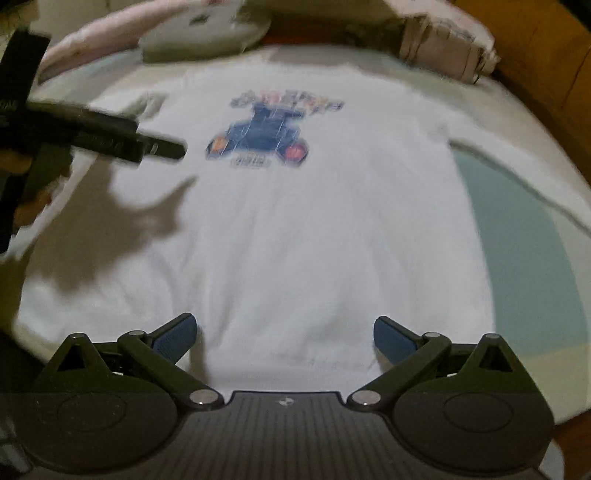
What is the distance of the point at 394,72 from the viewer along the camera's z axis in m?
0.45

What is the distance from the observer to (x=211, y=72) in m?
0.42

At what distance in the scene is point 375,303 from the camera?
17.8 cm

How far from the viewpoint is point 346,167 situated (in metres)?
0.26

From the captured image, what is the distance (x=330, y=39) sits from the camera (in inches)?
22.26

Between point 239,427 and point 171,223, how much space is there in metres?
0.20

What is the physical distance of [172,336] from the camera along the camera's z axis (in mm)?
107

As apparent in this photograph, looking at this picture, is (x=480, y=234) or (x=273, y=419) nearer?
(x=273, y=419)

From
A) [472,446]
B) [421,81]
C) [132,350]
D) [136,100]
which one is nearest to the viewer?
[472,446]

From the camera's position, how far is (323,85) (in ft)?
1.22

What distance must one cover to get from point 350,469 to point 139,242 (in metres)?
0.22

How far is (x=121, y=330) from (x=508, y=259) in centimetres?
32.9

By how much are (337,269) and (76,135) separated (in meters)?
0.20

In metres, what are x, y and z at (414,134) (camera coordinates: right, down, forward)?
(0.160, -0.147, 0.291)

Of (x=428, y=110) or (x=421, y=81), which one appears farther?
(x=421, y=81)

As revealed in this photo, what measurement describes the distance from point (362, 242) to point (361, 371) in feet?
0.32

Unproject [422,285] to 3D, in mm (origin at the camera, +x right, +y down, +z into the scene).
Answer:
(101, 23, 184)

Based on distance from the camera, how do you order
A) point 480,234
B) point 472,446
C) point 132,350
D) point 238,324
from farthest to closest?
1. point 480,234
2. point 238,324
3. point 132,350
4. point 472,446

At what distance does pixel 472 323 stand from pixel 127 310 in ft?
0.83

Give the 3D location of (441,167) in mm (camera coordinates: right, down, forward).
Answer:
(171, -95, 257)

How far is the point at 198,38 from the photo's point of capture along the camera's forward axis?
0.45 metres

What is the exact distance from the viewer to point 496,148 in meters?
0.29
